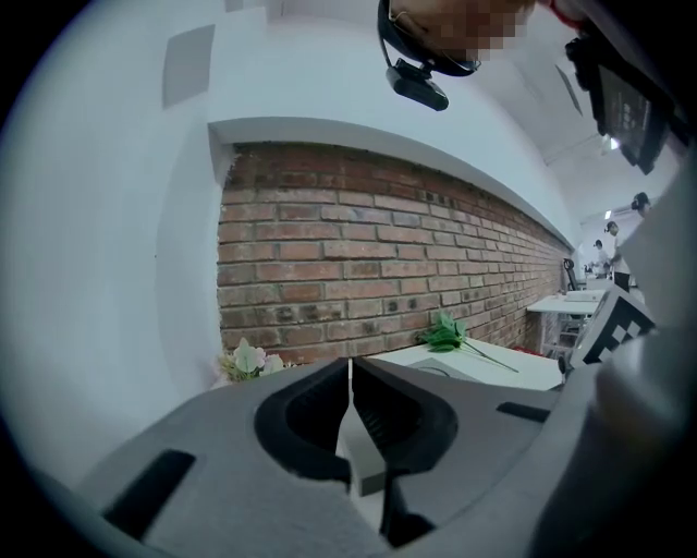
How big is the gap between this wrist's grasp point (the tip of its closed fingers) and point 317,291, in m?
0.353

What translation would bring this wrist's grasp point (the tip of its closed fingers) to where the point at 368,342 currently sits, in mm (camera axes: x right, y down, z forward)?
(53, 144, 369)

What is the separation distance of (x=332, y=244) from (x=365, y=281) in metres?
0.147

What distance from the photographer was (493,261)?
2.275 feet

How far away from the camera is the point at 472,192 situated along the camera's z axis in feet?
2.253

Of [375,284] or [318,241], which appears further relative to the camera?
[375,284]

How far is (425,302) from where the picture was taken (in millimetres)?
545

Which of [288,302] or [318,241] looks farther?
[318,241]

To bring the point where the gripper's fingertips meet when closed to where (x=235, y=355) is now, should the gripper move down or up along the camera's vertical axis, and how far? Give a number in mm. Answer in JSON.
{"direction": "down", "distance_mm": 103}

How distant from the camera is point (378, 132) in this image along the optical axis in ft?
1.275

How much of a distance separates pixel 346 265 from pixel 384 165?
1.387 feet

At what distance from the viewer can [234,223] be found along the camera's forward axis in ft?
1.309

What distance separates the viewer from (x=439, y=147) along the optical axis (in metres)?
0.438

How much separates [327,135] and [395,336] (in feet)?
2.167

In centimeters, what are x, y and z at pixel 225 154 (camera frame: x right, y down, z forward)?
(-38.4, -38.9, 36.9)

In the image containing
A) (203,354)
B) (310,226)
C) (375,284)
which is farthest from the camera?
(375,284)

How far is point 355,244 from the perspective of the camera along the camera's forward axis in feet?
1.611

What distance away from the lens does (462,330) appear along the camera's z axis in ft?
1.475

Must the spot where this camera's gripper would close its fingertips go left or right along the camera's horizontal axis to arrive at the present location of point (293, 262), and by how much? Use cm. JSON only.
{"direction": "left", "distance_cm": 16.0}

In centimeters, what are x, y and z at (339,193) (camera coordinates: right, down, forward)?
(-3.0, -27.1, 48.9)

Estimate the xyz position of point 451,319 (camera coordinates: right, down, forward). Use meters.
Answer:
(0.346, 0.141, 0.491)

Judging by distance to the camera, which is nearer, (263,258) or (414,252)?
(263,258)

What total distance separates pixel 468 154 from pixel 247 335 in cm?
102.3

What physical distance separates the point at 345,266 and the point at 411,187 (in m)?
0.415

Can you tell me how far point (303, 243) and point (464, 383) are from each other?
0.453 metres

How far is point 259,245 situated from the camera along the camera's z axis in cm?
41.5

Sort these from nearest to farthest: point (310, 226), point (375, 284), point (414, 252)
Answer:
1. point (310, 226)
2. point (375, 284)
3. point (414, 252)
